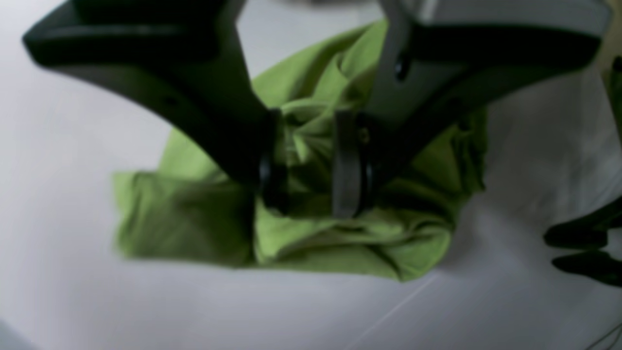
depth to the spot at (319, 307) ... 0.282 metres
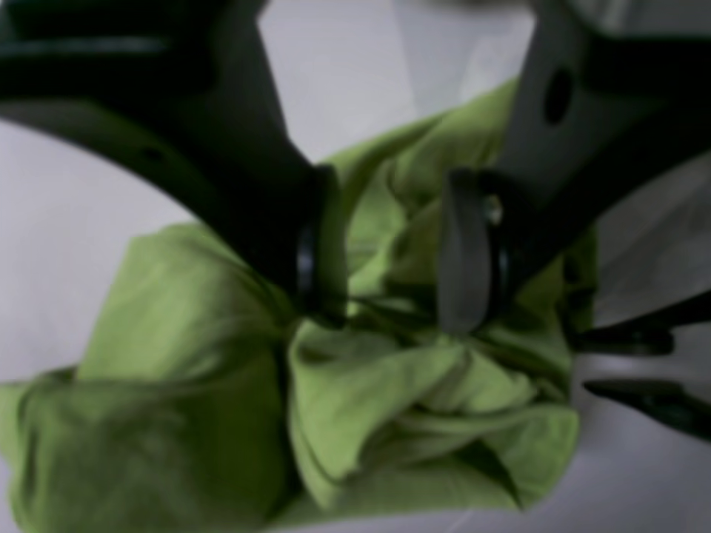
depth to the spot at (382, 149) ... 0.193 metres
